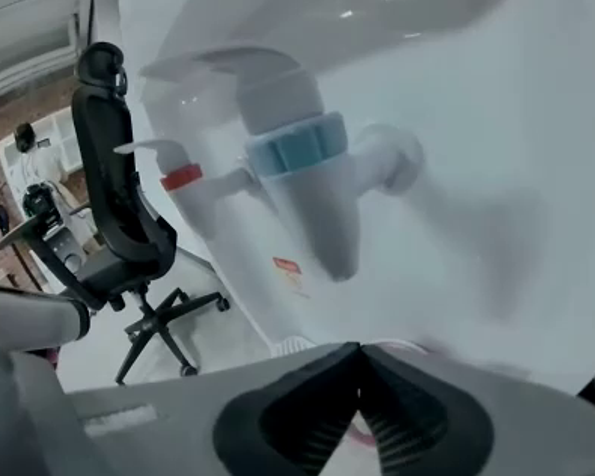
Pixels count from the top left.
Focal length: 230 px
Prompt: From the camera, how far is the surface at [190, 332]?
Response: Approximately 110.8 centimetres

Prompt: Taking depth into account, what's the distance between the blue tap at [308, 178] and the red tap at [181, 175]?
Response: Approximately 10.9 centimetres

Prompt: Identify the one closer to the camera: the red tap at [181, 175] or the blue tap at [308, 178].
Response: The blue tap

